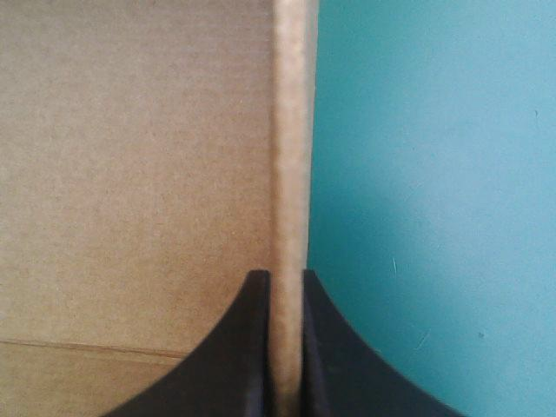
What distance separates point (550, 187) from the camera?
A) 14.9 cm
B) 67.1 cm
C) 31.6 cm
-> C
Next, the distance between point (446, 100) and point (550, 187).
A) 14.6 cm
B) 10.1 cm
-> B
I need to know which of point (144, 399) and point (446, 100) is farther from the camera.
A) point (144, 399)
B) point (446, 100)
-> B
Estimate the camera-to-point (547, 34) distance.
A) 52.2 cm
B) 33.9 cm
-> B
